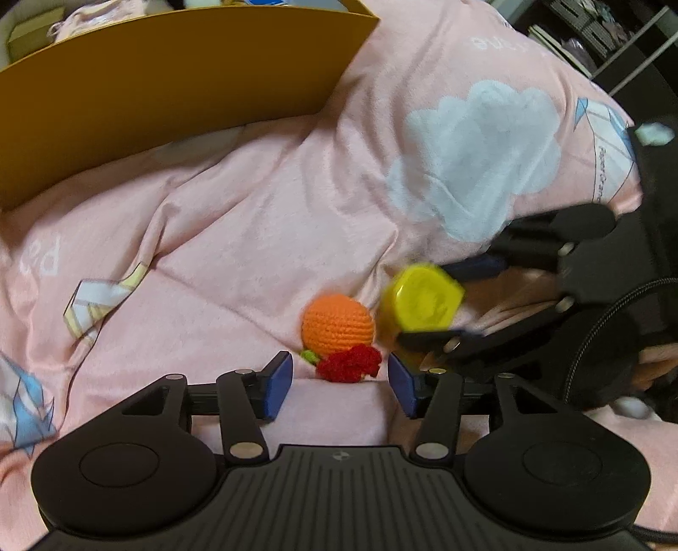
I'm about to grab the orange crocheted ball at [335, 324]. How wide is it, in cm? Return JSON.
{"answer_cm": 4.2}
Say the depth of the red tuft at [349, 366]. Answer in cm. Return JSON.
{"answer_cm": 17.0}
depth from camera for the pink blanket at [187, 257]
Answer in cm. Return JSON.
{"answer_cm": 17.6}
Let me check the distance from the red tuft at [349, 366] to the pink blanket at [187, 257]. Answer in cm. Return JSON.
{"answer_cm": 11.6}
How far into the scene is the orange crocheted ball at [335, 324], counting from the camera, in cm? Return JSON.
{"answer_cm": 17.9}
